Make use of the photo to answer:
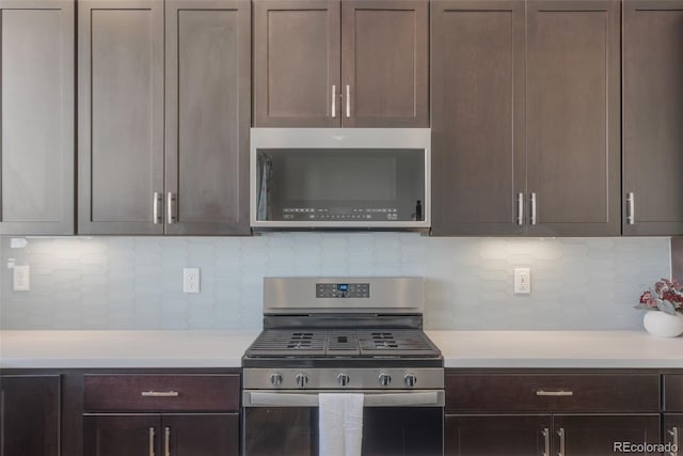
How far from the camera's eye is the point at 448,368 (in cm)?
157

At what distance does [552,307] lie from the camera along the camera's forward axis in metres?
2.12

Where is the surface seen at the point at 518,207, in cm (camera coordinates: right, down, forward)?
(74, -9, 179)

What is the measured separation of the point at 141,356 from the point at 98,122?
98 cm

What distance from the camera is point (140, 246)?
6.91ft

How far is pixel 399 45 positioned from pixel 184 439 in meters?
1.76

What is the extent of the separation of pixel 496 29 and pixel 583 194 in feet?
2.58

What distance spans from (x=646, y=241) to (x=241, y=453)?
6.88ft

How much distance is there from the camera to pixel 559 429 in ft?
5.08

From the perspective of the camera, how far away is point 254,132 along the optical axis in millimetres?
1745

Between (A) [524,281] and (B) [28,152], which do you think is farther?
(A) [524,281]

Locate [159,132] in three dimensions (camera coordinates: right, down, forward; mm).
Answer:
(-766, -400, 1792)

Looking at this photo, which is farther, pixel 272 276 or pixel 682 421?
pixel 272 276

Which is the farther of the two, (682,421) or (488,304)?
(488,304)

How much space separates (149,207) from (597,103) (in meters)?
1.94

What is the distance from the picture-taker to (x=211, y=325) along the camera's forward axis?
2111 mm

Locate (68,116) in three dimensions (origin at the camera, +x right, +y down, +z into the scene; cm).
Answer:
(-114, -47, 179)

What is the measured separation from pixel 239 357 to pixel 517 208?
4.15ft

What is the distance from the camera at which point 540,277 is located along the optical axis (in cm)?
212

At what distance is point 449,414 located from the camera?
1550 mm

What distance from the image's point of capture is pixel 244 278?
2.12 m
